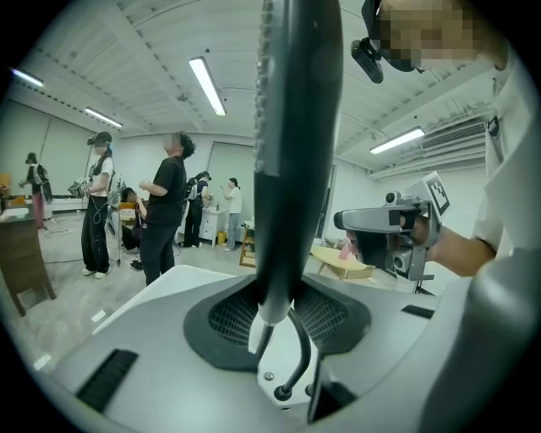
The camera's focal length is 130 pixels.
<question>Tell me the distance from the camera to the surface at (207,211). Use m. No need to be exact. Leave out the unit.</question>
<answer>2.5</answer>
<question>Is it the surface at (177,237) or the surface at (248,217) that's farther from the camera?</question>
<answer>surface at (248,217)</answer>
<question>Determine the distance from the surface at (207,211) to the surface at (161,145). Use m. No need to be exact. Leave out the unit.</question>
<answer>2.6</answer>
<question>How far from the surface at (368,173) is the surface at (177,237) in m? No need to be exact. Leave out the unit.</question>
<answer>5.4</answer>
